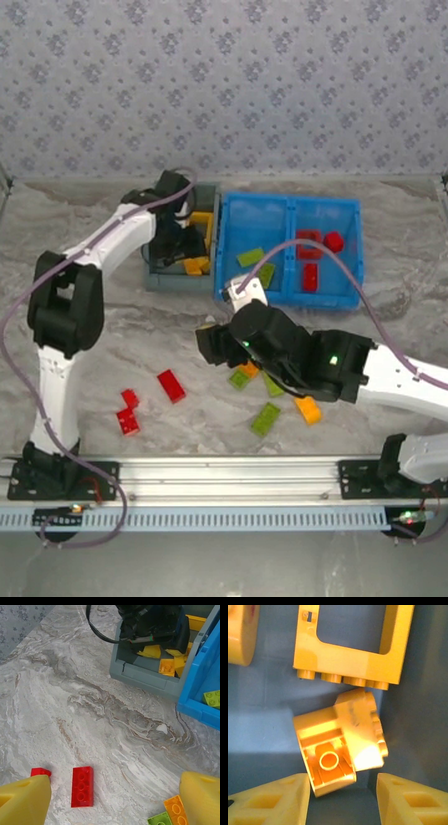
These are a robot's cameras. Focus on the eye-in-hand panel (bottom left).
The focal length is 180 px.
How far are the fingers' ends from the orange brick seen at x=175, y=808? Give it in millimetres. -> 213 millimetres.
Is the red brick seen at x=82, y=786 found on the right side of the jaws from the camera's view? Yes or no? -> No.
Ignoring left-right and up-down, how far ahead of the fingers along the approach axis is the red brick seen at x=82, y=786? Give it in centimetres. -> 15.5 centimetres.
